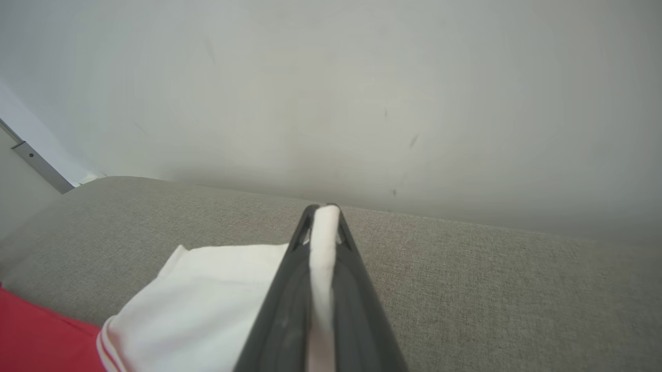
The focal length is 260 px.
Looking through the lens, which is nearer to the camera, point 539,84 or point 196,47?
point 539,84

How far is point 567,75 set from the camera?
7.55 inches

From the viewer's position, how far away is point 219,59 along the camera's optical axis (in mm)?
297

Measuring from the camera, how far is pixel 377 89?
0.856ft

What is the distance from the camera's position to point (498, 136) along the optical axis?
24.7 cm

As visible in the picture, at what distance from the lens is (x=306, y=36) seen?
24.4 cm

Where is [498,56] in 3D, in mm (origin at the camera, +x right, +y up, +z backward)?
(135, 104, -201)

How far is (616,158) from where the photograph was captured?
0.219 metres

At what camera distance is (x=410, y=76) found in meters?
0.238

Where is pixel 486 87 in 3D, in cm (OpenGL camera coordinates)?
(13.7, 8.6, -22.0)

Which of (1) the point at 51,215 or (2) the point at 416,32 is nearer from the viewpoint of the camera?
(2) the point at 416,32

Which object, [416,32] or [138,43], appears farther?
[138,43]

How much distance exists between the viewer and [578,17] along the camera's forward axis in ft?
0.569

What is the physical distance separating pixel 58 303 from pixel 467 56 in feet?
1.295

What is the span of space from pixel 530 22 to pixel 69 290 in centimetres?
41.9

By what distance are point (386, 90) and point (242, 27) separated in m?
0.161

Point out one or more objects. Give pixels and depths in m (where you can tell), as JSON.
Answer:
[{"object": "pale wall", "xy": [331, 78], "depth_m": 0.269}, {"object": "white sleeve", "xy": [207, 289]}]

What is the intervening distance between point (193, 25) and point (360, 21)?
19.1cm
